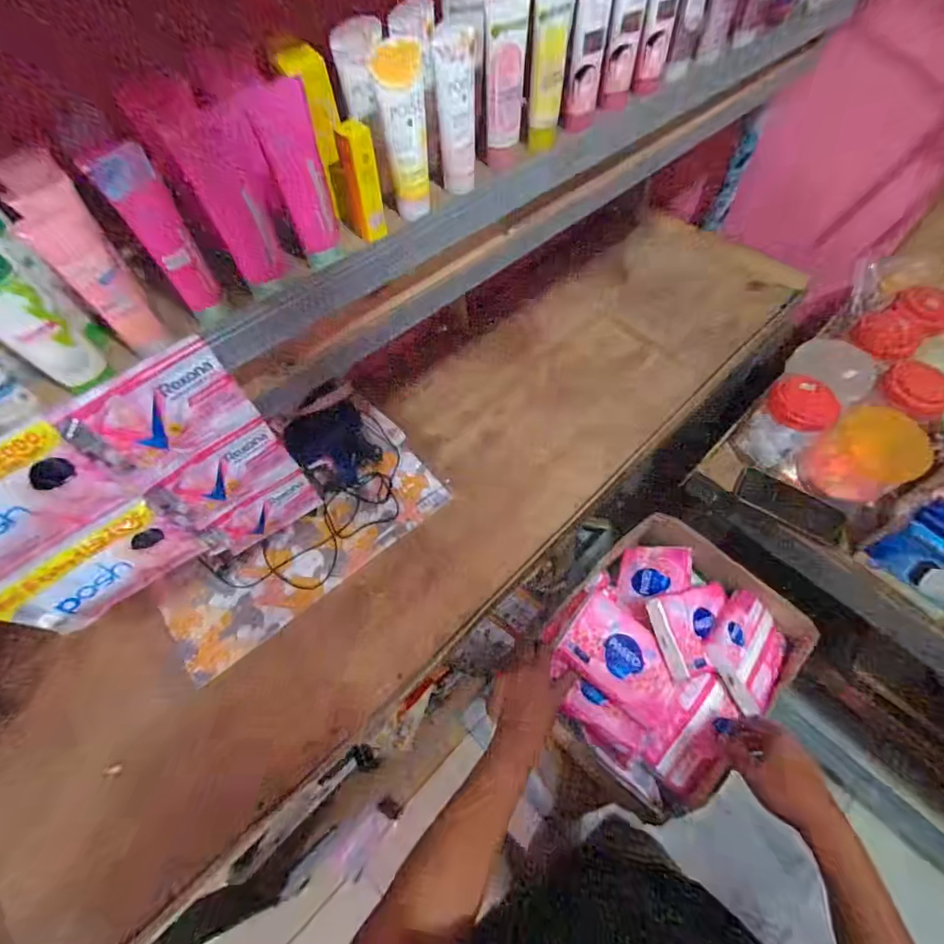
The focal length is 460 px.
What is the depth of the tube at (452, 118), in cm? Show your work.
Edge pixels: (454, 23), (453, 195)
Physical size: about 18.8 cm
Apparent size = sqrt((454 - 453)^2 + (195 - 23)^2) = 172 px
Depth = focal length * physical size / apparent size = 460 * 18.8 / 172 = 50.3 cm
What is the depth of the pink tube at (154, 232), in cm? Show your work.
Edge pixels: (99, 151), (222, 307)
Physical size: about 16.7 cm
Apparent size = sqrt((222 - 99)^2 + (307 - 151)^2) = 199 px
Depth = focal length * physical size / apparent size = 460 * 16.7 / 199 = 38.6 cm
